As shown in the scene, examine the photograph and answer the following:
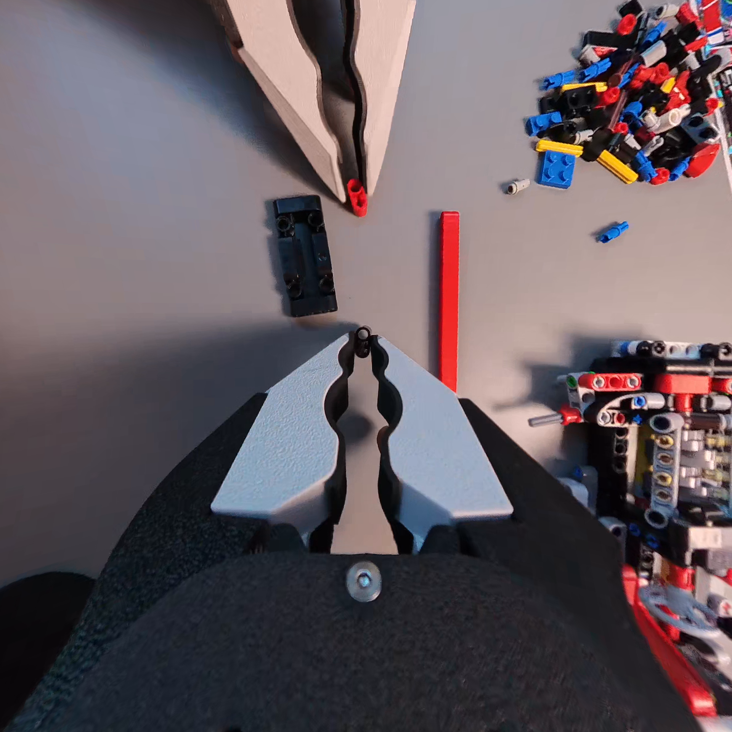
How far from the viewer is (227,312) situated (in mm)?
156

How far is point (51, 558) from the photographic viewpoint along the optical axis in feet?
0.507

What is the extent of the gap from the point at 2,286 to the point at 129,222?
6.8cm

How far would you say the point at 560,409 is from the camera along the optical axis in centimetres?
15.1

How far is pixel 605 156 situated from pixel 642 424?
13.7cm

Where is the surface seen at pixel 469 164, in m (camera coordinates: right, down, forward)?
(0.054, -0.105, 0.160)

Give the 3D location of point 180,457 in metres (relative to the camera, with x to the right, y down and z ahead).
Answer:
(-0.095, 0.047, 0.157)

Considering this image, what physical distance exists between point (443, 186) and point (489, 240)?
0.037 m

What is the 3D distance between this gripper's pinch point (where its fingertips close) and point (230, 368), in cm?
7.1

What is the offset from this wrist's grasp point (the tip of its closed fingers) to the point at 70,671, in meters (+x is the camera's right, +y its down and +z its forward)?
(-0.042, 0.057, -0.109)

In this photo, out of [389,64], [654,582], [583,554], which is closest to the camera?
[583,554]

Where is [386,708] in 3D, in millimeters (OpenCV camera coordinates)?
(3, 42, 38)

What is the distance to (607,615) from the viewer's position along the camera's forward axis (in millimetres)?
49

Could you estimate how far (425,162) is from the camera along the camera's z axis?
0.159 m

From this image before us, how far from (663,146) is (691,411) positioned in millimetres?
135

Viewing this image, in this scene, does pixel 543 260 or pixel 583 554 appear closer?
pixel 583 554

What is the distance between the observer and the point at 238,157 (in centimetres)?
15.4

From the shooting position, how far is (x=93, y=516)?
15.5 cm

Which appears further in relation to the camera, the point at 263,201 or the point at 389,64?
the point at 263,201

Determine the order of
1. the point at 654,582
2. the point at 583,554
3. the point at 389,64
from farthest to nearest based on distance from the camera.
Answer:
the point at 654,582
the point at 389,64
the point at 583,554

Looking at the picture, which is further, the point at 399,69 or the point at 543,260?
the point at 543,260

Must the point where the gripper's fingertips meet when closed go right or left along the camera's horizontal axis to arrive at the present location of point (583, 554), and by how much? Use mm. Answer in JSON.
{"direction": "right", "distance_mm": 40}

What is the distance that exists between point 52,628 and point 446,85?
0.321m

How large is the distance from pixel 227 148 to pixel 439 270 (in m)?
0.123

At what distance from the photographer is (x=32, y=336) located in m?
0.151

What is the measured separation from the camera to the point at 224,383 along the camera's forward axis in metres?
0.157

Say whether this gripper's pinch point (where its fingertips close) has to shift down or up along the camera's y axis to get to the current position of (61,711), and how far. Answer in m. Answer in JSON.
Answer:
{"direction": "down", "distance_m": 0.059}
